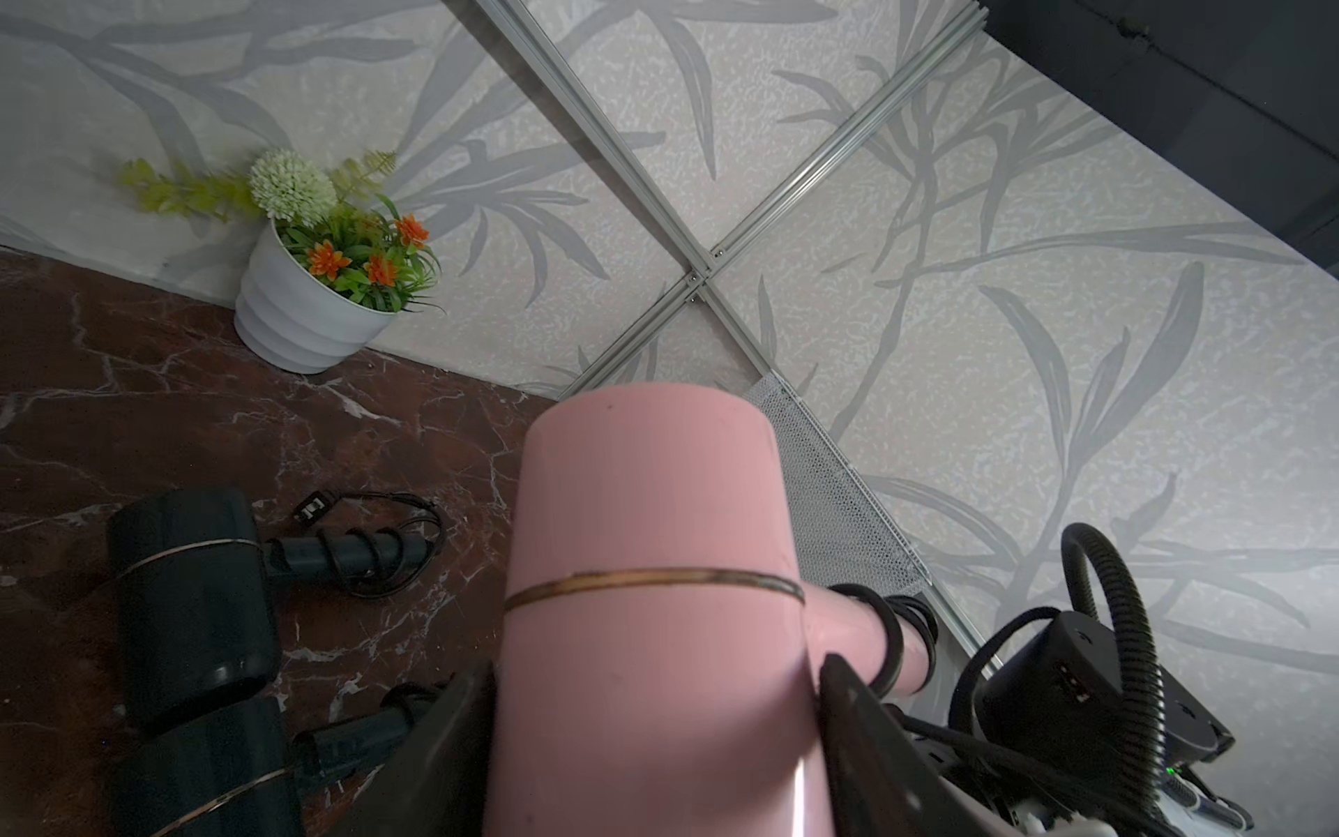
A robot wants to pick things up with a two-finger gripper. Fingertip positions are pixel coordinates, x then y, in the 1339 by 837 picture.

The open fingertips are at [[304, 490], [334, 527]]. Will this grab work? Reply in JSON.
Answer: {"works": true}

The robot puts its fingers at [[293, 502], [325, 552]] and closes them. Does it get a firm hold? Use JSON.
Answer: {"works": false, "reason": "blocked"}

